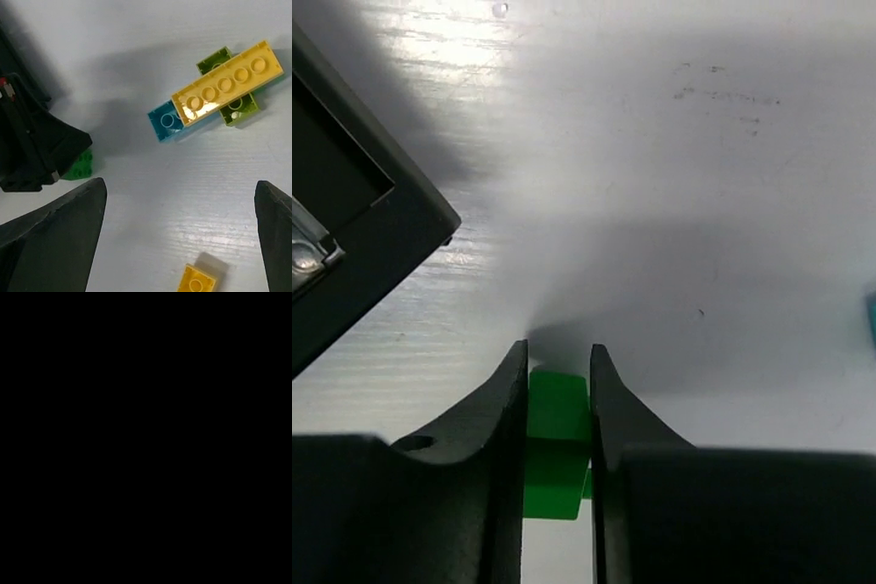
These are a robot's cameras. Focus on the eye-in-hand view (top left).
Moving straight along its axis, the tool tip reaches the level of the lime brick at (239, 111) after 13.9 cm.
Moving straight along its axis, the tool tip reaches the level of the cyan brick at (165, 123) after 14.5 cm.
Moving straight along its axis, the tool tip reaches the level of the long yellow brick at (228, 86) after 14.8 cm.
